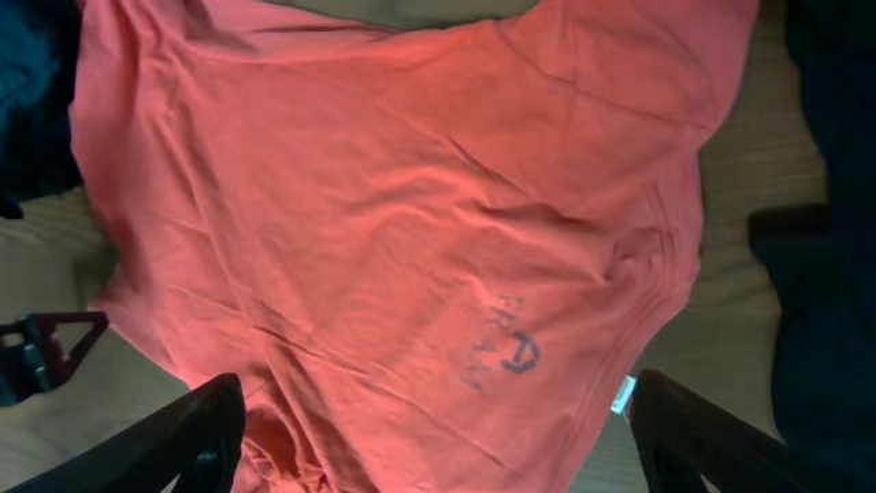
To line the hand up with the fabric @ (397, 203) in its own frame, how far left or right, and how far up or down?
3.5 cm left, then 6.2 cm down
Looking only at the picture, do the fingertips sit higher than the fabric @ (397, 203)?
no
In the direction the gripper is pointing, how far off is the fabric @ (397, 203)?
roughly 30.9 cm
